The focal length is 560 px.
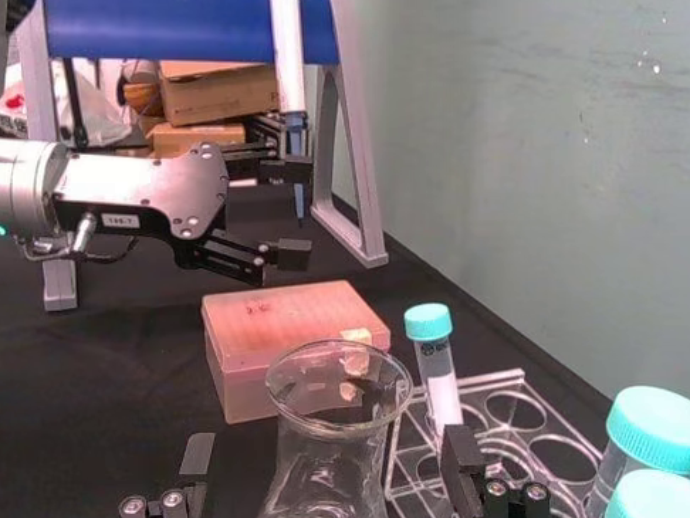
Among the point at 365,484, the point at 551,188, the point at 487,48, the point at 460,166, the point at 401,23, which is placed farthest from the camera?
the point at 401,23

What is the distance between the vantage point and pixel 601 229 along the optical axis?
33.28 inches

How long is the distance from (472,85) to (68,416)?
0.924 metres

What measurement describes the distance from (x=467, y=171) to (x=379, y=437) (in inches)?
39.19

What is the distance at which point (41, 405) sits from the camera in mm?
360

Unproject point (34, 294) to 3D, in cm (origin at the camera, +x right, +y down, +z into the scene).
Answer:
(-28.0, 3.2, 48.6)

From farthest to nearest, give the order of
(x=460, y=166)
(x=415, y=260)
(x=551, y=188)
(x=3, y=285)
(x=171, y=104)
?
(x=171, y=104) → (x=460, y=166) → (x=551, y=188) → (x=415, y=260) → (x=3, y=285)

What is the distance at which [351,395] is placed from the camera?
18.0cm

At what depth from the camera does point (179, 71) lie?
1.633 meters

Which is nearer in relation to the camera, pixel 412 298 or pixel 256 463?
pixel 256 463

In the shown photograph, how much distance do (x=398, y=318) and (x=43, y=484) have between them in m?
0.305

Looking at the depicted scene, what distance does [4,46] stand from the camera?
255mm

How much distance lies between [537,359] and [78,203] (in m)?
0.362

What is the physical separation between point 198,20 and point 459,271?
82.8 centimetres

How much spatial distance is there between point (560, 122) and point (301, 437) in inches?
33.34

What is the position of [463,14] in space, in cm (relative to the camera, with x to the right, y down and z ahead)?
(22.1, -45.7, 105.3)

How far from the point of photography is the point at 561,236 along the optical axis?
91.7cm

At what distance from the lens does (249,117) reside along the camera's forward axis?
1.833 meters

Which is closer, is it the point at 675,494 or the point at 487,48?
the point at 675,494

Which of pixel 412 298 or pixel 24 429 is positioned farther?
pixel 412 298

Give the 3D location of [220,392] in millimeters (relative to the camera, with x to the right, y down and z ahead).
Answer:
(-82, 88, 367)

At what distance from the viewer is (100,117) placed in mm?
1251

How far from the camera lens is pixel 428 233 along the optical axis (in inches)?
49.53
